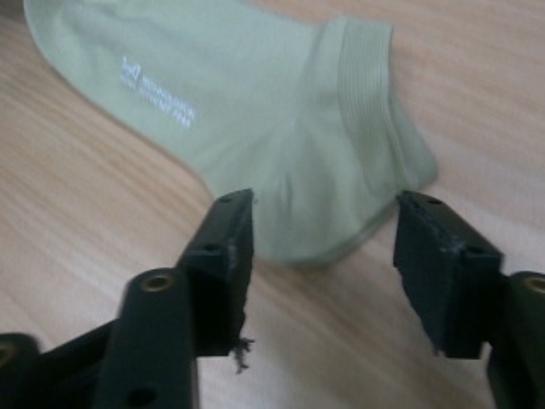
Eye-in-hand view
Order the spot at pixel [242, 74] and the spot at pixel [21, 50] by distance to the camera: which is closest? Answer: spot at pixel [242, 74]
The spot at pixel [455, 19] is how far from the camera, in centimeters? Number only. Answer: 15.5
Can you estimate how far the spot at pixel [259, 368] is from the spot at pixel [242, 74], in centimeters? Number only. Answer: 11.6
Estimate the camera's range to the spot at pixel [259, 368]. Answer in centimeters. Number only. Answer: 12.2
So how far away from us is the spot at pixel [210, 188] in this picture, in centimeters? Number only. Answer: 14.6
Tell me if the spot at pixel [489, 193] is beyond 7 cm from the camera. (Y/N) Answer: Y
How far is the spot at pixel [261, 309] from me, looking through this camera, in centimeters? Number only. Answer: 12.8
